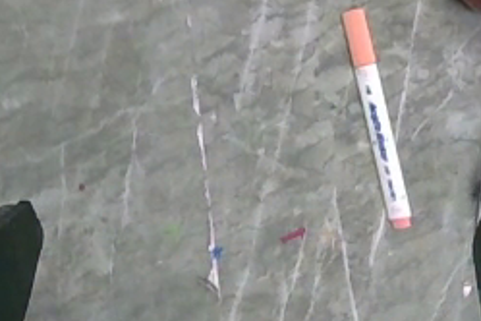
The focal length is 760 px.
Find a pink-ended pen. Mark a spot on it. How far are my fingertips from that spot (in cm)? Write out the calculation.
Where the fingertips would meet: at (255, 226), depth ≈ 14.9 cm
Pink-ended pen: at (354, 20), depth ≈ 40.2 cm
Forward = object depth - fingertip depth = 40.2 - 14.9 = 25.3 cm
Right of the fingertips ≈ 4.3 cm
Down from the fingertips ≈ -7.9 cm
Distance = sqrt(forward^2 + right^2 + down^2) = sqrt(25.3^2 + 4.3^2 + (-7.9)^2) = 26.9 cm
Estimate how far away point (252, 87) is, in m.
0.37
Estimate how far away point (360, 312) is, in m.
0.41
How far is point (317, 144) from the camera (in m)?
0.39
